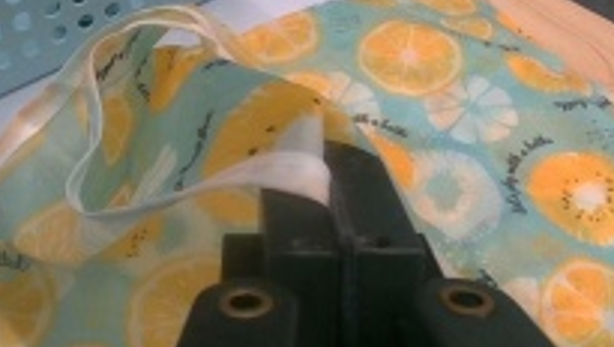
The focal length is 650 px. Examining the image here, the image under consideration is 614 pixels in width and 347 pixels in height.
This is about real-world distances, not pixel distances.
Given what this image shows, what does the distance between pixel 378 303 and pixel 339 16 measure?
11.12 inches

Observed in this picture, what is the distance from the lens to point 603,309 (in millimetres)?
247

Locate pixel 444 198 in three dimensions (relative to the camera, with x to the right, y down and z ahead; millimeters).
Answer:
(57, 11, 276)

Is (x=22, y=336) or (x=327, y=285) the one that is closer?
(x=327, y=285)

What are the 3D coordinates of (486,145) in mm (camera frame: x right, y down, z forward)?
(79, -13, 295)

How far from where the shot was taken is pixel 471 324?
70 mm

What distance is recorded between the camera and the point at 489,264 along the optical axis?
258 mm

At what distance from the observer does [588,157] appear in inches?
11.41

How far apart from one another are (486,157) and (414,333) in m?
0.23

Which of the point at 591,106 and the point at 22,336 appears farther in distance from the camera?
the point at 591,106

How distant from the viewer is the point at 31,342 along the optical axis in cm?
22.7

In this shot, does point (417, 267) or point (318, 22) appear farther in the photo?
point (318, 22)

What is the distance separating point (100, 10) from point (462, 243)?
20.1cm

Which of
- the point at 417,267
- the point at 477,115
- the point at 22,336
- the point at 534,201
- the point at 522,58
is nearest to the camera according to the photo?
the point at 417,267

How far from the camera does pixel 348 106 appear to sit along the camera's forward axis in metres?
0.31

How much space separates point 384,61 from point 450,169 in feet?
0.23

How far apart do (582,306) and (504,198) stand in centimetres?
5.2

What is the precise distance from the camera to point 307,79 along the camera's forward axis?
31.6cm

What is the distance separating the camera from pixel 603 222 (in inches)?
10.67

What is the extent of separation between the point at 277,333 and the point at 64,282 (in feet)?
0.64

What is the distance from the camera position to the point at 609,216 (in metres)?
0.27

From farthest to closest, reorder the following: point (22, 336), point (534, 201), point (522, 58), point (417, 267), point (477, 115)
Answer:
1. point (522, 58)
2. point (477, 115)
3. point (534, 201)
4. point (22, 336)
5. point (417, 267)

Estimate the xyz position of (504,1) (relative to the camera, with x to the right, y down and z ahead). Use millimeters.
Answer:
(120, -105, 405)
